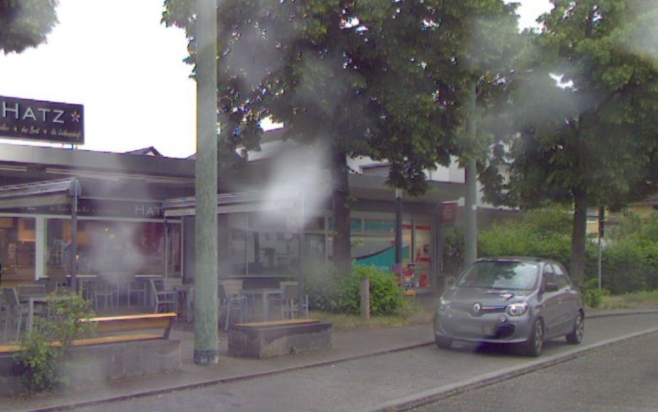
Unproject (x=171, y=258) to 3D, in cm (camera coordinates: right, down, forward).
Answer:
(-464, 150, 2423)

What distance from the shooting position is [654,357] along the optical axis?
532 inches

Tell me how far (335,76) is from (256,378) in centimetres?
1031

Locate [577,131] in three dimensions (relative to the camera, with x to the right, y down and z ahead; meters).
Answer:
(6.75, -1.96, 25.50)

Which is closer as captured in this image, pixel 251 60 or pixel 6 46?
pixel 6 46

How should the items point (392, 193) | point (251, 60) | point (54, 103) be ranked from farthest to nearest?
point (392, 193), point (54, 103), point (251, 60)

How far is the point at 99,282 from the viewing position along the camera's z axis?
21.7m

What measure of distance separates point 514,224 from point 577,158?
35.3 feet

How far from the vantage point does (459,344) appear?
1438 centimetres

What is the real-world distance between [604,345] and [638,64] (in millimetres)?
11759

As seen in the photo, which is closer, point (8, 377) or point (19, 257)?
point (8, 377)

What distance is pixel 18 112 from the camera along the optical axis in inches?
765

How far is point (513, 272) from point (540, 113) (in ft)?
40.1

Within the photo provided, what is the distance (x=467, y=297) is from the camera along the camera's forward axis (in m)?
14.4

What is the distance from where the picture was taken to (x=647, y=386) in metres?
10.6

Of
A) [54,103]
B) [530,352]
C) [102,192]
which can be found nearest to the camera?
[530,352]

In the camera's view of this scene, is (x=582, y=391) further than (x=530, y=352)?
No

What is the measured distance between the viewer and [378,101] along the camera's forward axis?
67.1ft

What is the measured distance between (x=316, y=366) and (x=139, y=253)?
15.0 metres

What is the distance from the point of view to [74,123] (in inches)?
808

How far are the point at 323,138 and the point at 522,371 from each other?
29.9ft

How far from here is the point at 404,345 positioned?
13.9 meters

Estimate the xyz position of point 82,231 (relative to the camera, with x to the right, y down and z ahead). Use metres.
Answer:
(-8.51, 0.80, 27.97)
